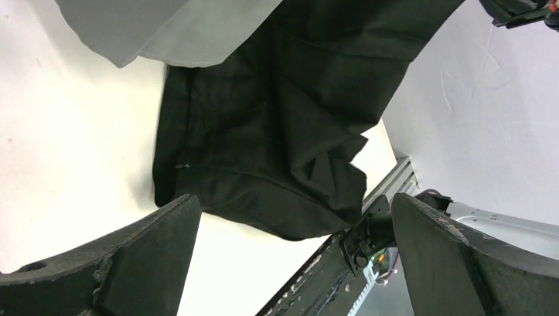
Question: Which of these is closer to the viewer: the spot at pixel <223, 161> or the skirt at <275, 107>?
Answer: the spot at pixel <223, 161>

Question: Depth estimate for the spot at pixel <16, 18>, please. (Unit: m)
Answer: 0.286 meters

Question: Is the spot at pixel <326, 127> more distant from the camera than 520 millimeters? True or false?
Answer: false

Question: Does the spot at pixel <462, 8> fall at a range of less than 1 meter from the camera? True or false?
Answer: true

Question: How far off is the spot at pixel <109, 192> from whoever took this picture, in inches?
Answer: 12.3 inches

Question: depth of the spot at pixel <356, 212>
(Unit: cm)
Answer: 51.8 centimeters

